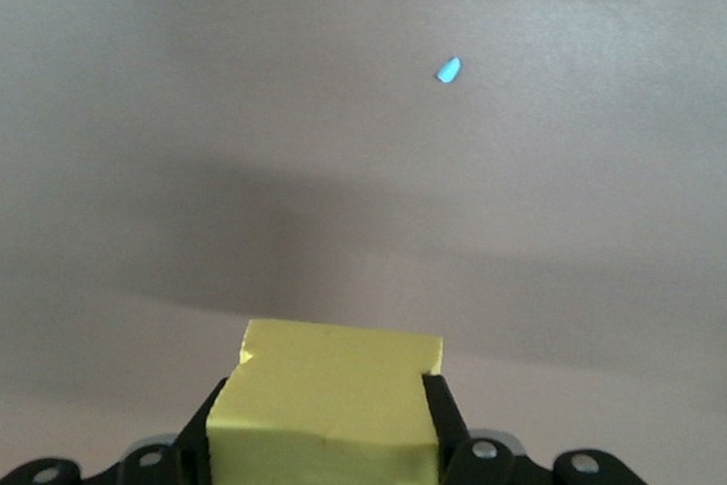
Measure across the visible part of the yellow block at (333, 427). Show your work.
True size ≈ 5.2 cm
Edges: (208, 424), (433, 430)
Size in pixels = √((433 − 208)² + (430 − 424)²) = 225 px
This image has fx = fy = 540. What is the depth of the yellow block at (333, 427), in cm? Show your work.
Distance from the camera = focal length × true size ÷ size in pixels = 540 × 5.2 ÷ 225 = 12.5 cm
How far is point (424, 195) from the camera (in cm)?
27.2
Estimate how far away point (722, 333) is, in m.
0.288
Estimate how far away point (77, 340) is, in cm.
30.9
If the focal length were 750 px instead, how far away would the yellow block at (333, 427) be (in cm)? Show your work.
Distance from the camera = focal length × true size ÷ size in pixels = 750 × 5.2 ÷ 225 = 17.3 cm
